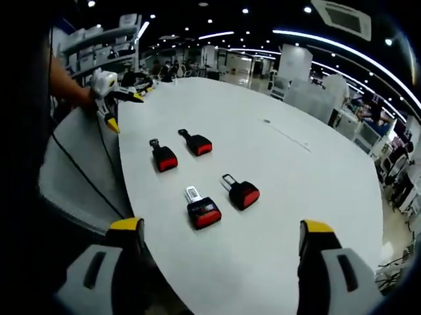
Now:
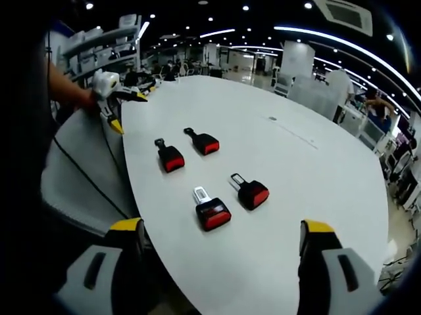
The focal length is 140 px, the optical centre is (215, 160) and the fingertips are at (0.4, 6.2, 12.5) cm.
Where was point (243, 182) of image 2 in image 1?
[234, 182]
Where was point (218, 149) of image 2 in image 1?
[211, 150]
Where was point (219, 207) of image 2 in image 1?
[210, 206]
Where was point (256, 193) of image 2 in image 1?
[247, 194]
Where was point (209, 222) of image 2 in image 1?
[200, 220]
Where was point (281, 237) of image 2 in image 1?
[271, 237]
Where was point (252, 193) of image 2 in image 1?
[243, 193]
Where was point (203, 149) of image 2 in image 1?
[196, 150]
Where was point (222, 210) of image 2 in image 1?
[212, 210]
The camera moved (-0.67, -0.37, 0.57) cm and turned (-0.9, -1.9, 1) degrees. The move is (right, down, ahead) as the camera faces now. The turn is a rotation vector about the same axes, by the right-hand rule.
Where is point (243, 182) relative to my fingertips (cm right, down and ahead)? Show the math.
Match in image 1: (234, 182)
Lens distortion: small
Corrected for the turn = (234, 182) rotated by (0.9, 1.9, -1) degrees = (239, 179)
Shift in x = 239 − 243 = -4 px, too small to triangulate
Estimated depth ≈ 29.0 cm
Right of the camera = (x − centre x) × depth ÷ focal length = (243 − 215) × 29.0 ÷ 140 = 5.8 cm
Down from the camera = (y − centre y) × depth ÷ focal length = (182 − 160) × 29.0 ÷ 140 = 4.6 cm
From the fingertips = (right, down, depth) − fingertips = (5.8, 4.6, 29.0) − (0.4, 6.2, 12.5) = (5.4, -1.6, 16.5) cm
If I closed now, would that point be between the fingertips? no
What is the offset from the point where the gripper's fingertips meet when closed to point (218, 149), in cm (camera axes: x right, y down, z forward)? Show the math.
Match in image 1: (211, 150)
Lens distortion: small
Corrected for the turn = (211, 150) rotated by (0.9, 1.9, -1) degrees = (215, 148)
Shift in x = 215 − 218 = -3 px, too small to triangulate
Estimated depth ≈ 37.8 cm
Right of the camera ≈ 1.0 cm
Down from the camera ≈ -3.2 cm
From the fingertips = (right, down, depth) − fingertips = (1.0, -3.2, 37.8) − (0.4, 6.2, 12.5) = (0.6, -9.4, 25.3) cm
If I closed now, would that point be between the fingertips? no
